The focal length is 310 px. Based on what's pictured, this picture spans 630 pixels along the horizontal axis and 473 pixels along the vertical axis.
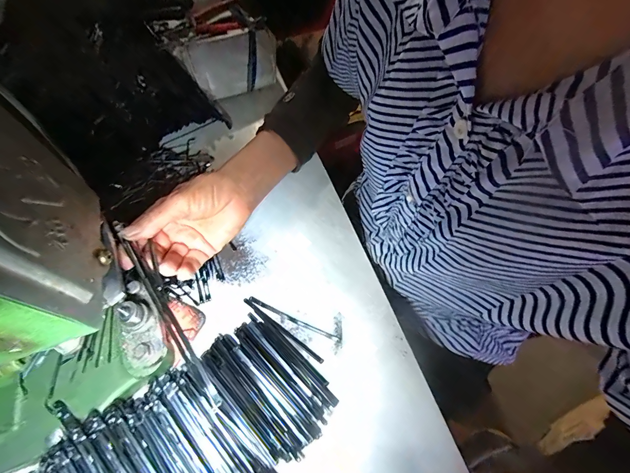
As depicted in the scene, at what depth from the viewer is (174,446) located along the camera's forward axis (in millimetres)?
240

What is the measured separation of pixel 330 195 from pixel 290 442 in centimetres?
25.5

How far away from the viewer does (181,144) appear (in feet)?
1.39

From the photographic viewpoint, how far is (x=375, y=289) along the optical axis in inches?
13.08

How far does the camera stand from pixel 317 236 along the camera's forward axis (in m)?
0.35

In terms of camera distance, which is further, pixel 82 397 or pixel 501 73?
pixel 82 397

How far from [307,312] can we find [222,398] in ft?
0.35

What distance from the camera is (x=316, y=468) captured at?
26.1 centimetres

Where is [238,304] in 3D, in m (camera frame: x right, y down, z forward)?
(-0.079, 0.070, 0.323)

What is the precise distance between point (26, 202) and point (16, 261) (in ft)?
0.09

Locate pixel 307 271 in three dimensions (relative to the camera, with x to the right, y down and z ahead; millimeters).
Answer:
(-9, 38, 339)

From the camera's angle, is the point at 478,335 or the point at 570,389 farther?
the point at 570,389

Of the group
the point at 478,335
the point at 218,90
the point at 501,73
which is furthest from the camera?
the point at 218,90

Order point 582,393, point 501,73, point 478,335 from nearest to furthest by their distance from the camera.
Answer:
1. point 501,73
2. point 478,335
3. point 582,393

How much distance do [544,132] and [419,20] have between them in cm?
9.3

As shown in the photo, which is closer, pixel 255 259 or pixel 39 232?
pixel 39 232

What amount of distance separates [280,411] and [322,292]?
11.7cm

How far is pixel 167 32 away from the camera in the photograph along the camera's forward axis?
0.46m

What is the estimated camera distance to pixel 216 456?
0.800 ft

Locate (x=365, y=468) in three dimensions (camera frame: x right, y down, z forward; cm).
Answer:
(4.2, 19.4, 26.2)

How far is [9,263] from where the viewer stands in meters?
0.12

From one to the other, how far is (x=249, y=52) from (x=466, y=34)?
35.9 centimetres

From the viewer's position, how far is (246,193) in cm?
31.9
